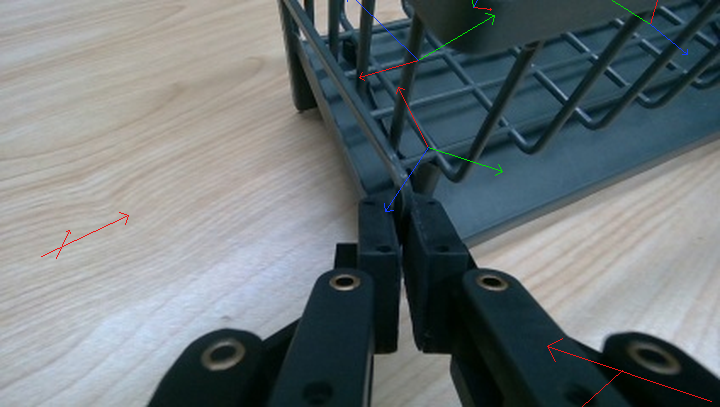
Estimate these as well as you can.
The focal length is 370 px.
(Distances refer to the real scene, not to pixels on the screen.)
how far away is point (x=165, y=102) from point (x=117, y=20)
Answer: 7.1 cm
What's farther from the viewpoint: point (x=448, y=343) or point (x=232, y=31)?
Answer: point (x=232, y=31)
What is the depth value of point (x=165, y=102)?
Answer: 17.1 cm
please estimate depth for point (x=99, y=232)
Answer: 13.6 cm
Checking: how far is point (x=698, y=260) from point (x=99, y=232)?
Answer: 23.8 cm
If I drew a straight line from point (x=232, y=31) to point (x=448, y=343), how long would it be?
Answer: 19.8 cm
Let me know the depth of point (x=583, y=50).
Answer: 17.6 cm
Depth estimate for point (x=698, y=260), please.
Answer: 15.1 cm
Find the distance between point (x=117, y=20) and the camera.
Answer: 19.9 cm
